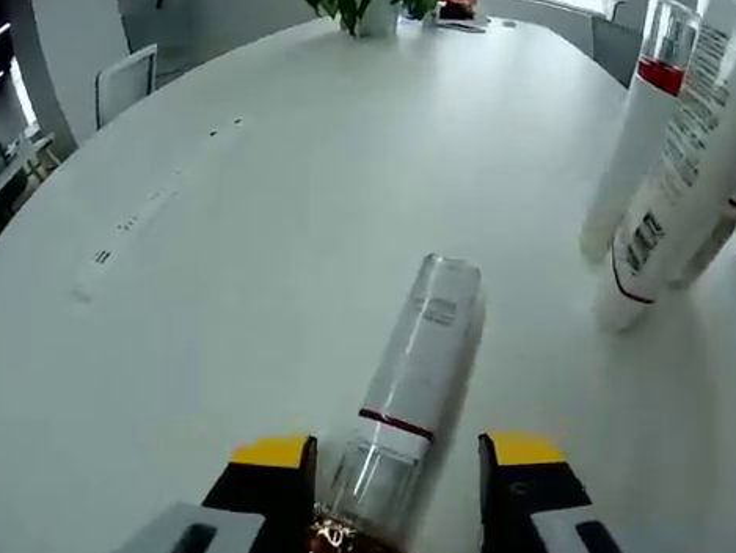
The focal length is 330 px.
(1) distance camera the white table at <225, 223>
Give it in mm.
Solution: Its depth is about 232 mm.
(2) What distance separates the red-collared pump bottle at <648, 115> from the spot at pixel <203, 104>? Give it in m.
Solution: My estimate is 0.584 m.
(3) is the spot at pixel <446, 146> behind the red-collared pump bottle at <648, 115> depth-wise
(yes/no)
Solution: Yes.
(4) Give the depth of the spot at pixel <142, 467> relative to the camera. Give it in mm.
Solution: Its depth is about 122 mm.
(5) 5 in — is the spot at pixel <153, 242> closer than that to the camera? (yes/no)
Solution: No.
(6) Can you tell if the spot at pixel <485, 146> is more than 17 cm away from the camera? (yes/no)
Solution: Yes.
